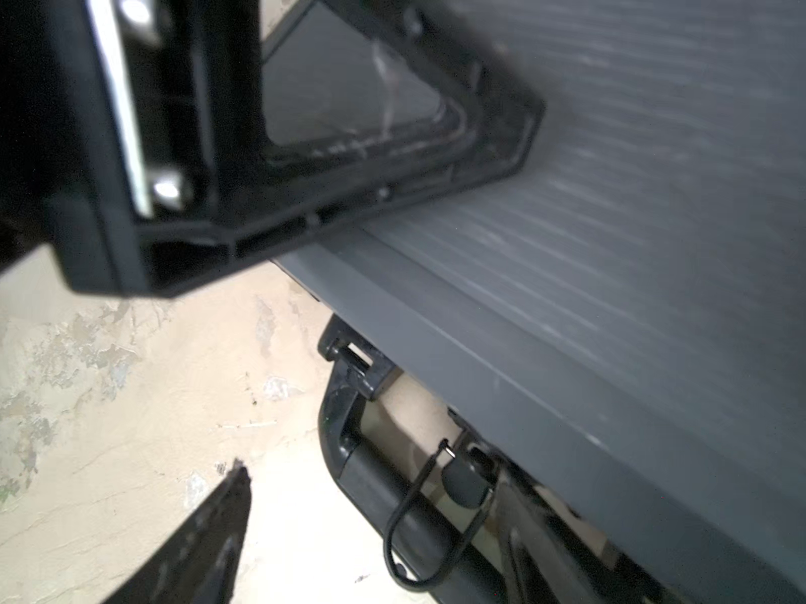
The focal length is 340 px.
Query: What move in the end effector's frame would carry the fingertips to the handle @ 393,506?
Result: right by 0.7 centimetres, down by 4.4 centimetres and forward by 2.6 centimetres
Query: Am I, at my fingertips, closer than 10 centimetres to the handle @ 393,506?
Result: yes
